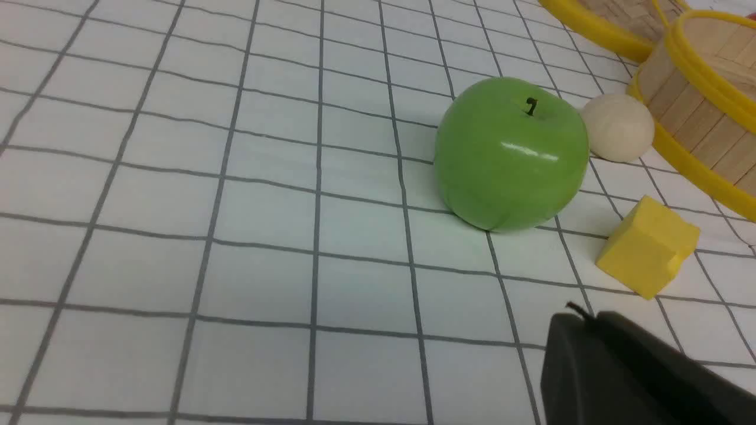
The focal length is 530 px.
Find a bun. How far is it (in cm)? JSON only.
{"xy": [618, 126], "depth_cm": 36.8}
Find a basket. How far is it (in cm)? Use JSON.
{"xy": [697, 100], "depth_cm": 38.1}
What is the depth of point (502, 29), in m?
0.477
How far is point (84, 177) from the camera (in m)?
0.236
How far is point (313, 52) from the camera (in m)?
0.360
